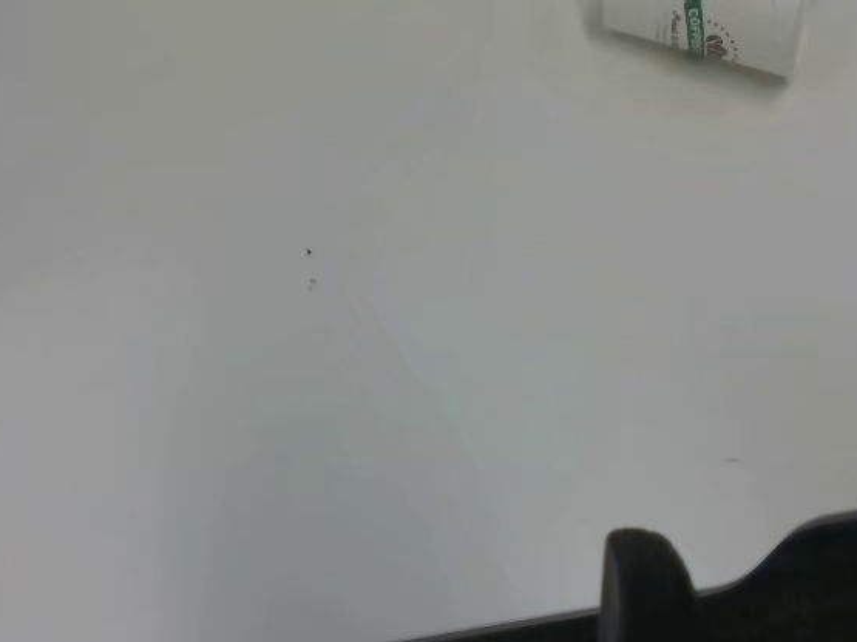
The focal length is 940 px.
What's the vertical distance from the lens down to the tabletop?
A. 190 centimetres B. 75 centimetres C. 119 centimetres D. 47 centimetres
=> D. 47 centimetres
